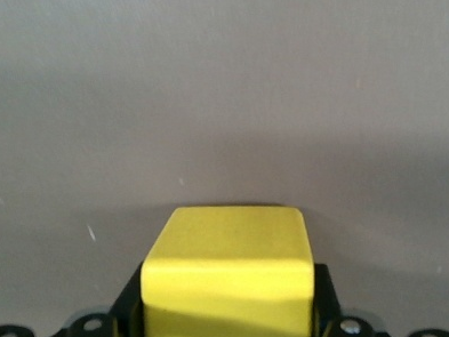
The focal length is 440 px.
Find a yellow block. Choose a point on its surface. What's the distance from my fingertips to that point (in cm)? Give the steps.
Where the fingertips would meet: at (236, 288), depth ≈ 16.4 cm
Yellow block: at (225, 271), depth ≈ 12.9 cm
Forward = object depth - fingertip depth = 12.9 - 16.4 = -3.5 cm
Right of the fingertips ≈ -0.1 cm
Down from the fingertips ≈ -1.8 cm
Straight-line distance = √(forward² + right² + down²) = √((-3.5)² + (-0.1)² + (-1.8)²) = 3.9 cm
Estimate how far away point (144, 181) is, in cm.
17.6
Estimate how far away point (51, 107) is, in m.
0.172
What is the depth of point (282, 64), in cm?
16.8
